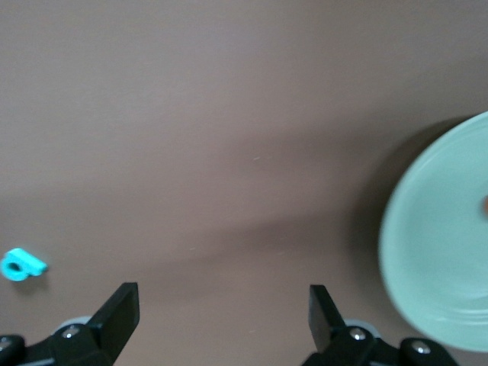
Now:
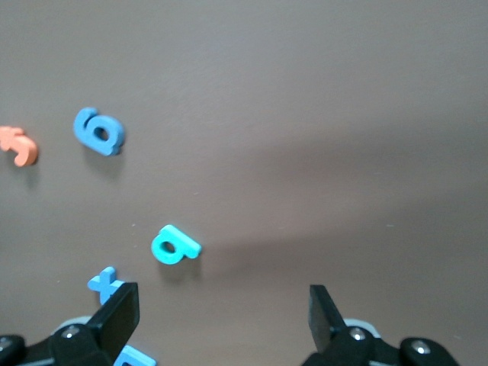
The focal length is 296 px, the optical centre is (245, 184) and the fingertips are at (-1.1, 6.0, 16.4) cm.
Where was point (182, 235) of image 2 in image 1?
[27, 257]
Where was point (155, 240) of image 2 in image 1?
[3, 262]
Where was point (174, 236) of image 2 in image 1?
[18, 258]
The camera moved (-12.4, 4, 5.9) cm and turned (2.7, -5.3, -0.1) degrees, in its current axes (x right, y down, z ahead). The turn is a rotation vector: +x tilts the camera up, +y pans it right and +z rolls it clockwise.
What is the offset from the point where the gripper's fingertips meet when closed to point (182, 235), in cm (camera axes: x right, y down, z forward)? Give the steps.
In image 1: (27, 257)
Lens distortion: small
With the camera's turn undone = (27, 257) rotated by (-2.7, 5.3, 0.1) degrees = (64, 267)
Shift in x = 64 - 182 = -118 px
Pixels from centre = 64 - 245 = -181 px
Depth = (focal length * move right - pixels from centre * move ahead) / shift = (296 * (-12.4) - (-181) * 5.9) / (-118) = (-3670.4 - (-1067.9)) / (-118) = -2602.5 / (-118) = 22.1 cm
Right of the camera = (x - centre x) * depth / focal length = (182 - 245) * 22.1 / 296 = -4.7 cm
Down from the camera = (y - centre y) * depth / focal length = (235 - 184) * 22.1 / 296 = 3.8 cm
Offset = (right, down, depth) - fingertips = (-4.7, 3.8, 22.1) - (-1.1, 6.0, 16.4) = (-3.6, -2.2, 5.7) cm
If I closed now, would that point be between the fingertips? no
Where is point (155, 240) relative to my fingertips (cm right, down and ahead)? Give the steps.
In image 1: (3, 262)
Lens distortion: small
With the camera's turn undone = (3, 262) rotated by (-2.7, 5.3, 0.1) degrees = (43, 271)
Shift in x = 43 - 155 = -112 px
Pixels from centre = 43 - 245 = -202 px
Depth = (focal length * move right - pixels from centre * move ahead) / shift = (296 * (-12.4) - (-202) * 5.9) / (-112) = (-3670.4 - (-1191.8)) / (-112) = -2478.6 / (-112) = 22.1 cm
Right of the camera = (x - centre x) * depth / focal length = (155 - 245) * 22.1 / 296 = -6.7 cm
Down from the camera = (y - centre y) * depth / focal length = (240 - 184) * 22.1 / 296 = 4.2 cm
Offset = (right, down, depth) - fingertips = (-6.7, 4.2, 22.1) - (-1.1, 6.0, 16.4) = (-5.6, -1.8, 5.7) cm
If I closed now, would that point be between the fingertips? no
